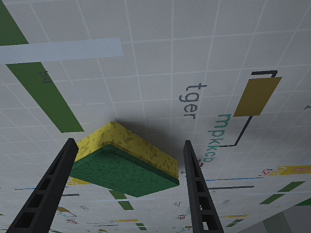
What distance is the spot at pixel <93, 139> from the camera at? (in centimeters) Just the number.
13.4
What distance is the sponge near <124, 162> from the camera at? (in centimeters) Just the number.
12.8
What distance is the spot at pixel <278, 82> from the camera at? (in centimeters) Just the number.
11.0
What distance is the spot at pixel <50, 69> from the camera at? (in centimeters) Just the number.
9.9
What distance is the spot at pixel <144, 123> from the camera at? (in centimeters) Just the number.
13.9
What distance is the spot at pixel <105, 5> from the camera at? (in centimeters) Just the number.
7.5
